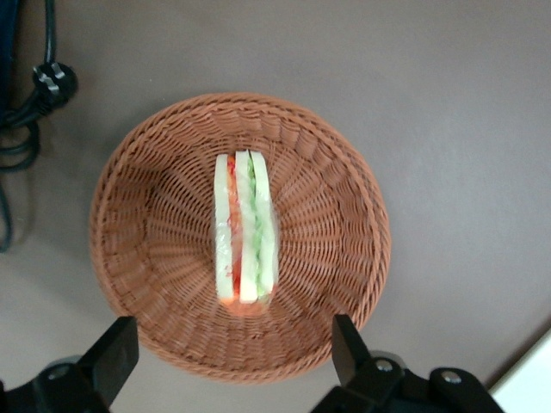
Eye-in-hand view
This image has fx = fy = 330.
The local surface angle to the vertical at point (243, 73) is 90 degrees.
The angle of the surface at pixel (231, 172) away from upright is 44 degrees.
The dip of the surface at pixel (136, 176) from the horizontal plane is 58 degrees.
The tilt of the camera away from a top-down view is 12 degrees.
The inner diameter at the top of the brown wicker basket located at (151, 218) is 10.7 inches.
